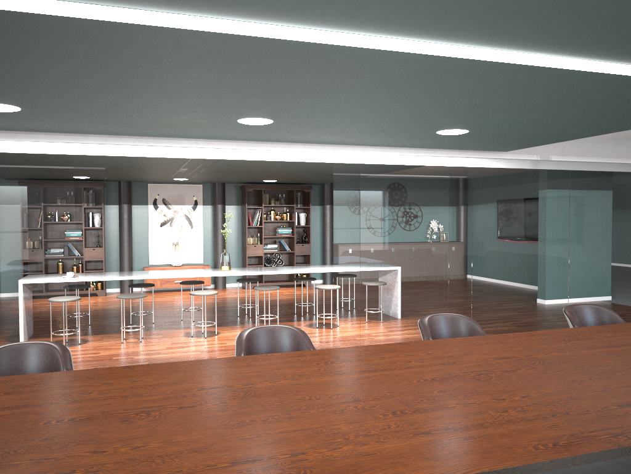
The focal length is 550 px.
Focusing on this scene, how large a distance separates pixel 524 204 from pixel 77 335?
4586mm

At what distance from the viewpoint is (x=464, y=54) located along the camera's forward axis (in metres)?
2.21

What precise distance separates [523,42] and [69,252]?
12.4 feet

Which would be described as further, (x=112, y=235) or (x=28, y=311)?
(x=112, y=235)

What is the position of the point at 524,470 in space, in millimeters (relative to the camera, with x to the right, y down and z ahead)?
(551, 616, 1442)

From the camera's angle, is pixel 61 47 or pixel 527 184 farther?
pixel 527 184

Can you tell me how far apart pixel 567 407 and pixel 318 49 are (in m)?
1.61

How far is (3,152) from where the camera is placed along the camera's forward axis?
430 cm

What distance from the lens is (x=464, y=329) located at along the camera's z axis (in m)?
3.35

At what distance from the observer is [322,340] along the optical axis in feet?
19.8

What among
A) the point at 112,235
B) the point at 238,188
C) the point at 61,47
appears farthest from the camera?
the point at 238,188

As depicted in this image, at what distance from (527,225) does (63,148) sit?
462 cm

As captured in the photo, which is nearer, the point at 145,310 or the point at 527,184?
the point at 527,184

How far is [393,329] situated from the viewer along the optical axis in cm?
544

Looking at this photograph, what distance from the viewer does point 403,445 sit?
1.57m

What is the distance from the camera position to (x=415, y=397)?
199cm

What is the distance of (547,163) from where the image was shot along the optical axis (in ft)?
19.5

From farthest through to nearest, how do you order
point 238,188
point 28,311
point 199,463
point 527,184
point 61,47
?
1. point 238,188
2. point 527,184
3. point 28,311
4. point 61,47
5. point 199,463

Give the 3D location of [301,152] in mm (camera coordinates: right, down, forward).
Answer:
(-134, -784, 5059)

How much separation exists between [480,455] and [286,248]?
927 cm

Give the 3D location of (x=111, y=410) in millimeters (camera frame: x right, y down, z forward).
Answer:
(-694, 589, 1857)

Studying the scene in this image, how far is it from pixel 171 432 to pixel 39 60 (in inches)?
65.8

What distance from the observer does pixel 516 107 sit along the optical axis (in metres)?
3.37
